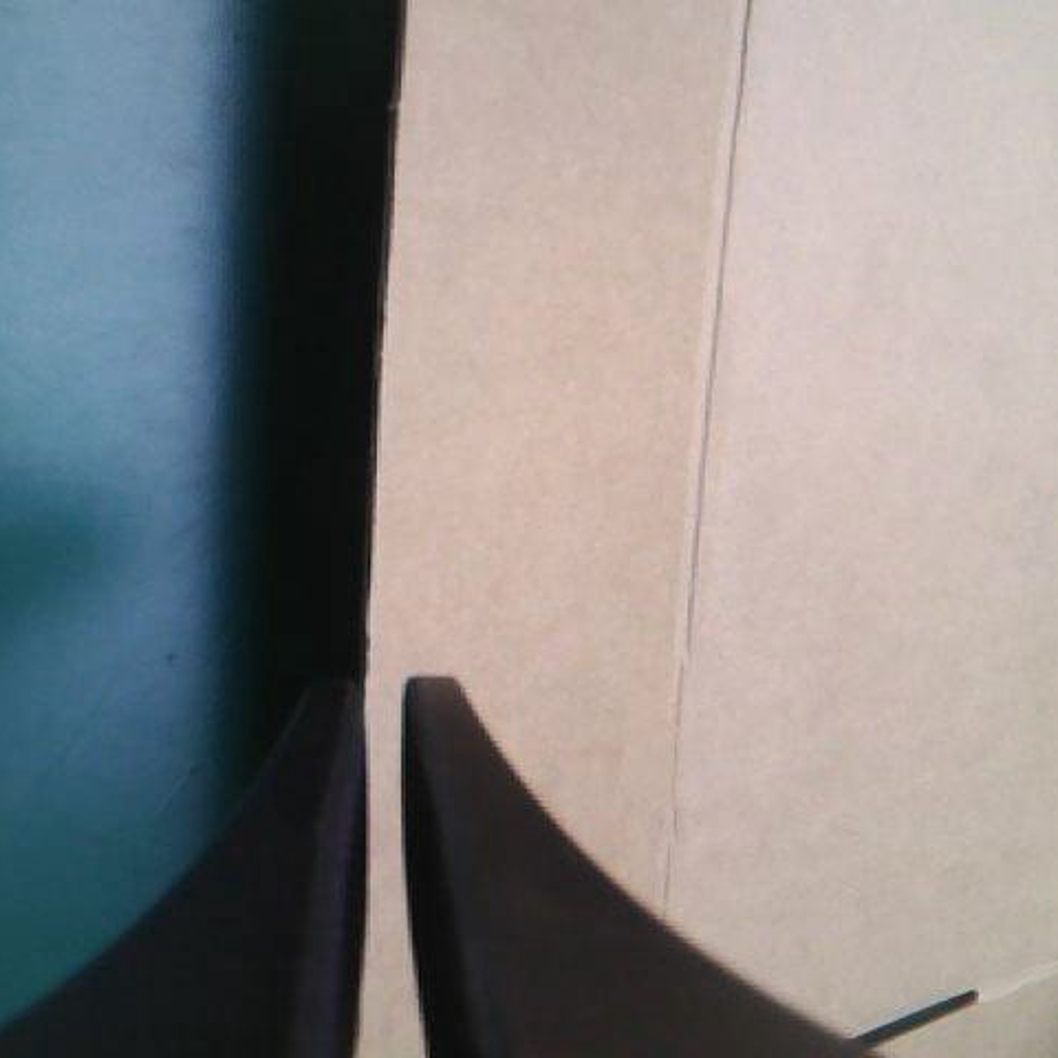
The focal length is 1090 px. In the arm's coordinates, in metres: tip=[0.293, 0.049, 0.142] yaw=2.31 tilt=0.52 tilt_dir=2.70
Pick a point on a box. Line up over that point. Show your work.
Box: at (781, 441)
Where the gripper would land: (181, 602)
Error right in the picture: about 0.136 m
Error up in the picture: about 0.015 m
Picture right, in the arm's axes = (cos(yaw), sin(yaw)) = (cos(2.31), sin(2.31)) = (-0.674, 0.739)
Picture up, in the arm's axes = (-sin(yaw), cos(yaw)) = (-0.739, -0.674)
Move = error right * picture right + error up * picture up = 0.136 * (-0.674, 0.739) + 0.015 * (-0.739, -0.674) = (-0.103, 0.090) m
Goal = tip + move = (0.293, 0.049) + (-0.103, 0.090) = (0.190, 0.139) m
Length of the move = sqrt((-0.103)^2 + 0.090^2) = 0.137 m
Already lined up (within 0.02 m)? 0.137 >= 0.02, so no
